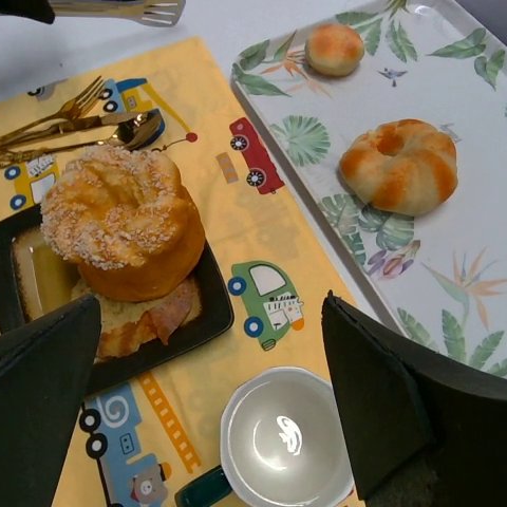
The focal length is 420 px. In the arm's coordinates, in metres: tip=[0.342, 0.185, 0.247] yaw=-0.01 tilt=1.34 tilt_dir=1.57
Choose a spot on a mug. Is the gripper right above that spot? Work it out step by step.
Mug: pixel (285, 458)
Going straight down, the gripper lands at: (225, 395)
Gap right in the picture ~ 0.048 m
Gap up in the picture ~ -0.049 m
Picture right, in the arm's axes = (cos(yaw), sin(yaw)) = (cos(-0.01), sin(-0.01)) = (1.000, -0.010)
Picture up, in the arm's axes = (-sin(yaw), cos(yaw)) = (0.010, 1.000)
Move = gap right * picture right + gap up * picture up = 0.048 * (1.000, -0.010) + (-0.049) * (0.010, 1.000) = (0.048, -0.049) m
New position = tip + move = (0.342, 0.185) + (0.048, -0.049) = (0.390, 0.136) m
Distance to move = sqrt(0.048**2 + (-0.049)**2) = 0.069 m
Lined up (within 0.02 m)? 0.069 >= 0.02, so no
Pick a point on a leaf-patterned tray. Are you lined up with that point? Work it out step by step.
Leaf-patterned tray: pixel (468, 275)
Going straight down, the gripper lands at: (225, 395)
Gap right in the picture ~ 0.228 m
Gap up in the picture ~ 0.108 m
Picture right, in the arm's axes = (cos(yaw), sin(yaw)) = (cos(-0.01), sin(-0.01)) = (1.000, -0.010)
Picture up, in the arm's axes = (-sin(yaw), cos(yaw)) = (0.010, 1.000)
Move = gap right * picture right + gap up * picture up = 0.228 * (1.000, -0.010) + 0.108 * (0.010, 1.000) = (0.229, 0.106) m
New position = tip + move = (0.342, 0.185) + (0.229, 0.106) = (0.571, 0.291) m
Distance to move = sqrt(0.229**2 + 0.106**2) = 0.252 m
Lined up (within 0.02 m)? 0.252 >= 0.02, so no
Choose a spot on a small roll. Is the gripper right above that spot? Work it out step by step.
Small roll: pixel (335, 48)
Going straight down, the gripper lands at: (225, 395)
Gap right in the picture ~ 0.120 m
Gap up in the picture ~ 0.368 m
Picture right, in the arm's axes = (cos(yaw), sin(yaw)) = (cos(-0.01), sin(-0.01)) = (1.000, -0.010)
Picture up, in the arm's axes = (-sin(yaw), cos(yaw)) = (0.010, 1.000)
Move = gap right * picture right + gap up * picture up = 0.120 * (1.000, -0.010) + 0.368 * (0.010, 1.000) = (0.124, 0.367) m
New position = tip + move = (0.342, 0.185) + (0.124, 0.367) = (0.466, 0.552) m
Distance to move = sqrt(0.124**2 + 0.367**2) = 0.387 m
Lined up (within 0.02 m)? 0.387 >= 0.02, so no
